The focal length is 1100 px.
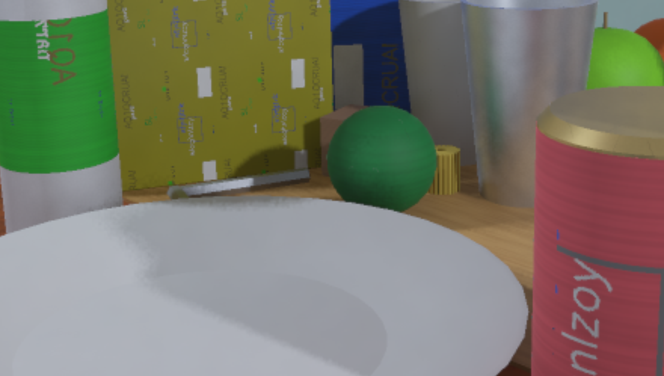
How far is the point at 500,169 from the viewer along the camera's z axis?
58.1 cm

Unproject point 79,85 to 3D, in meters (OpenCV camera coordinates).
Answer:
(-0.122, -0.050, 0.530)

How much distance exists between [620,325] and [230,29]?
1.165 feet

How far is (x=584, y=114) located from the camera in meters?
0.332

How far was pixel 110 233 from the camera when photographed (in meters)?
0.518

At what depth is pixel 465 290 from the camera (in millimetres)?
444

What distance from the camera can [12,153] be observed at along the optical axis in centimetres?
53.9

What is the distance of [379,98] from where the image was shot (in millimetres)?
717

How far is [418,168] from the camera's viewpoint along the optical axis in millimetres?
551

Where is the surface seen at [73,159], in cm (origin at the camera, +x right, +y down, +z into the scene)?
(-12.6, -1.4, 53.8)

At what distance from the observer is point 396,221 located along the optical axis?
0.510 meters

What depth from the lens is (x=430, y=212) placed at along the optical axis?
1.907 ft

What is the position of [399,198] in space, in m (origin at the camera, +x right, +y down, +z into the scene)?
(0.034, 0.005, 0.554)
